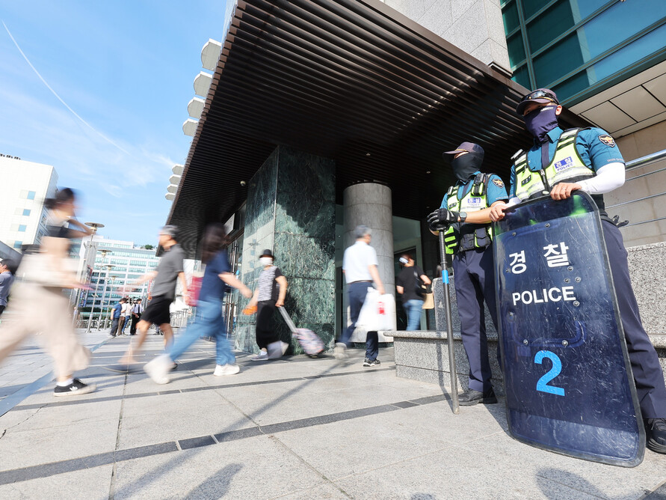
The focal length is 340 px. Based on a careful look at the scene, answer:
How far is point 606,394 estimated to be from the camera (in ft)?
5.20

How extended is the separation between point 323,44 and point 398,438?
17.8ft

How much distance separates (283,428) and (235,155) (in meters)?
7.60

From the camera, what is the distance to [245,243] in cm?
935

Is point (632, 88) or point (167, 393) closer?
point (167, 393)

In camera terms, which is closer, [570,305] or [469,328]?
[570,305]

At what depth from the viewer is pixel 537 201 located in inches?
78.1

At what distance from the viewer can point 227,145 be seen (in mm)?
8087

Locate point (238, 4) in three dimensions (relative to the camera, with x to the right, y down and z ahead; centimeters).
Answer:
(-126, -329, 460)

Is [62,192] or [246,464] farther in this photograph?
[62,192]

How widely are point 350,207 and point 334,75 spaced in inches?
188

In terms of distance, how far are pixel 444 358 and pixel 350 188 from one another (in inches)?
298

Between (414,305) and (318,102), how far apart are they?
4.32 metres

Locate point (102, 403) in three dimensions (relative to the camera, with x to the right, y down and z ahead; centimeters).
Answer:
(-195, 130, 294)

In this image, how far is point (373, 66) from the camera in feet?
18.6

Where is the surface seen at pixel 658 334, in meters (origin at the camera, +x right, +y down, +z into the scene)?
(2.10, 0.54, 2.12)

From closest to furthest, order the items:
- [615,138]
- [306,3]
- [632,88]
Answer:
[306,3] < [632,88] < [615,138]

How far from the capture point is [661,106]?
6.89m

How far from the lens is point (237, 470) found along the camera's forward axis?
5.11 feet

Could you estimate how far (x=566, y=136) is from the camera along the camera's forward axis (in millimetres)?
2165

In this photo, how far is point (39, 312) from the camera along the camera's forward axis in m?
2.85

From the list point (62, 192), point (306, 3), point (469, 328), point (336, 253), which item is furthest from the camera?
point (336, 253)

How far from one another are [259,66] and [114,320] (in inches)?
573
